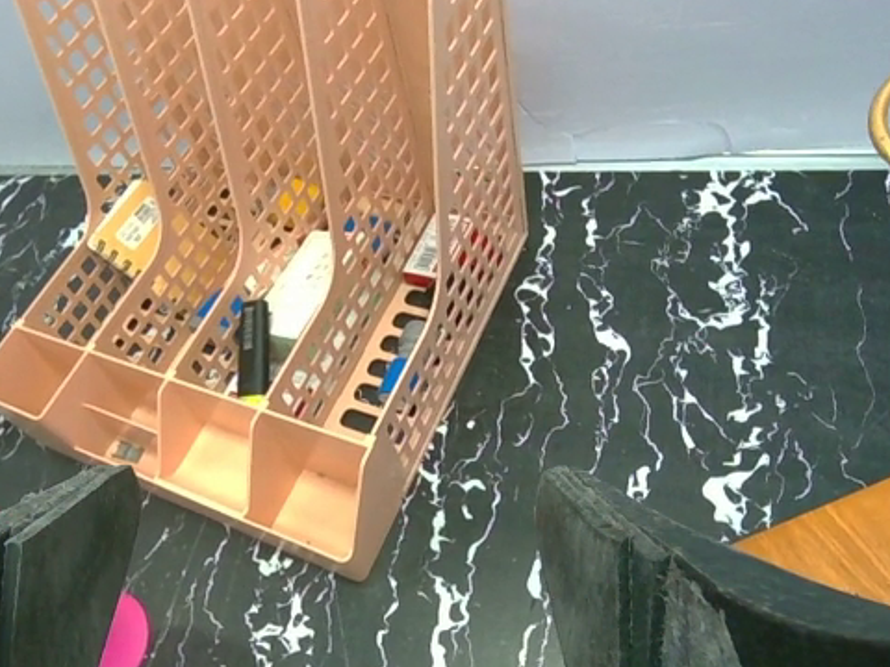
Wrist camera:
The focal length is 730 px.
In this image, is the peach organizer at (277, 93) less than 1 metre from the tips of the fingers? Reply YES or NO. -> YES.
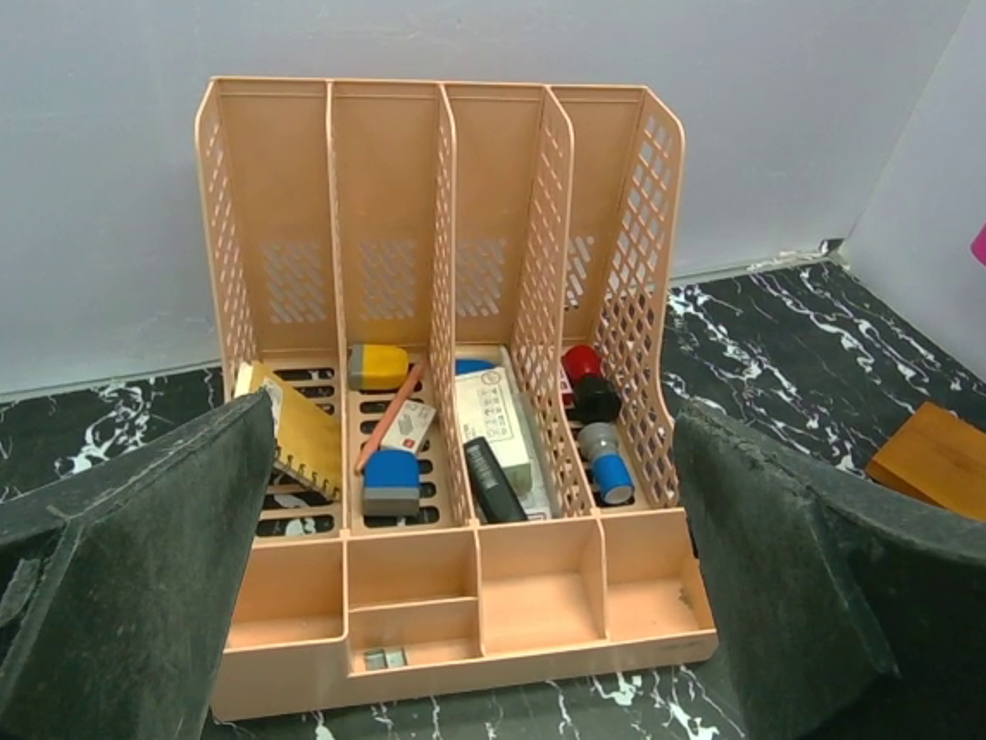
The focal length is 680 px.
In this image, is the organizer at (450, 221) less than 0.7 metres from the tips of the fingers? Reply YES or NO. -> YES.
